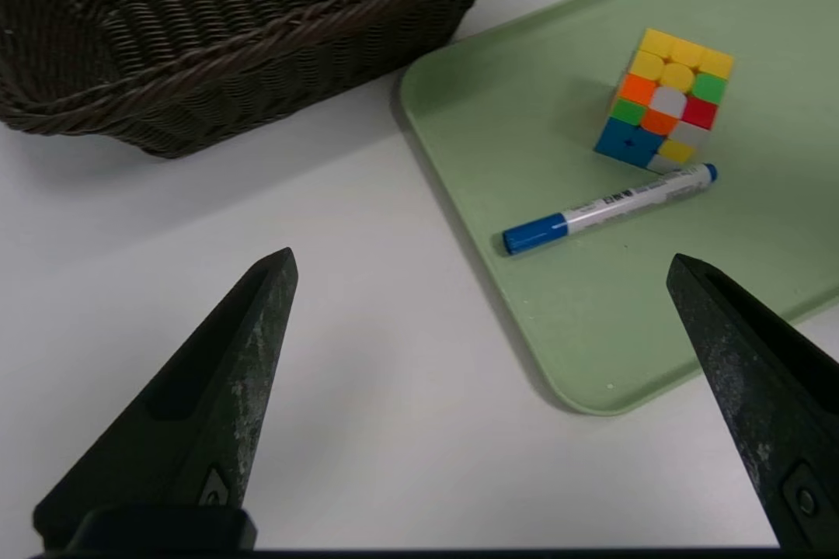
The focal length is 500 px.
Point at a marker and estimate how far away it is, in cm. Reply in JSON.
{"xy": [689, 181], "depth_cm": 31.3}
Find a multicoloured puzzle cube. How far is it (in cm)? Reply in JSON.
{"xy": [672, 86], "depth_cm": 28.7}
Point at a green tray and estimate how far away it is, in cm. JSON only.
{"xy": [813, 220], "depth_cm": 32.1}
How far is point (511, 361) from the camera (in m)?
0.298
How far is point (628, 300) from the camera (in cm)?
30.7
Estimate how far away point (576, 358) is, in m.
0.297
